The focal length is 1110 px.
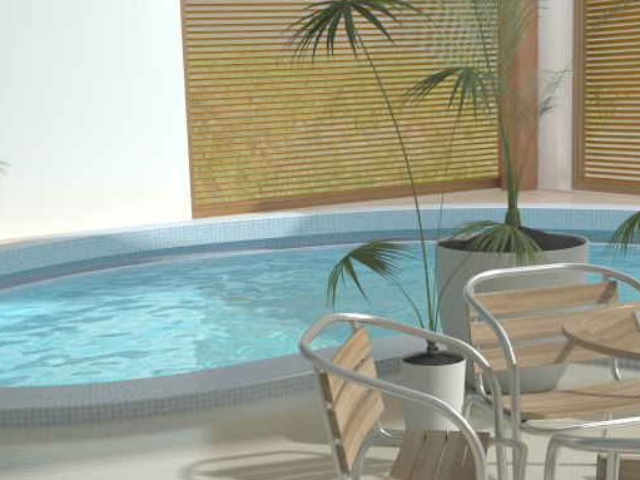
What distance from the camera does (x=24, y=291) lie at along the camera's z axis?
924 centimetres

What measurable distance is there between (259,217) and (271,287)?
204 centimetres

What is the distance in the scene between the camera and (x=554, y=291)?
12.2ft

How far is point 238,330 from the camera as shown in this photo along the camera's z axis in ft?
24.5

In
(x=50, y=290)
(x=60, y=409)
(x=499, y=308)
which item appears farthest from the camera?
(x=50, y=290)

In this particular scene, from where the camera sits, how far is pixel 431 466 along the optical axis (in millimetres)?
2947

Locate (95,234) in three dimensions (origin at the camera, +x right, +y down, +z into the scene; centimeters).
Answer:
(-206, -5, 1010)

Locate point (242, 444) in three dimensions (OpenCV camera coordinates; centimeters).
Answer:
(-30, 79, 428)

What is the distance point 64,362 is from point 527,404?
12.9 ft

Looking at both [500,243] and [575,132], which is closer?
[500,243]

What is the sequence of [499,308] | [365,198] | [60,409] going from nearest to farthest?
1. [499,308]
2. [60,409]
3. [365,198]

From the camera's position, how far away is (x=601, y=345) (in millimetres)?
2706

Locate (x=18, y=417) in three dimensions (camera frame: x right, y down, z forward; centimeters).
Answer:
(-127, 75, 458)

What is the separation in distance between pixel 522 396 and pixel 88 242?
7.04 m

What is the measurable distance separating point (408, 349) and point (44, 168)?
6201 millimetres

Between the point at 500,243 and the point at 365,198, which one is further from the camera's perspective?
the point at 365,198

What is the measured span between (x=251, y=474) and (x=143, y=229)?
6652 mm

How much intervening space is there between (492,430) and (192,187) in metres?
7.63

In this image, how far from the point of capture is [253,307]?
324 inches

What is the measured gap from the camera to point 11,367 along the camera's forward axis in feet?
21.8

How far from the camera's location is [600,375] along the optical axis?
5.12 m

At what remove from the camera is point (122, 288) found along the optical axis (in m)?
9.20

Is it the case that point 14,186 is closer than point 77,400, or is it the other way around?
point 77,400
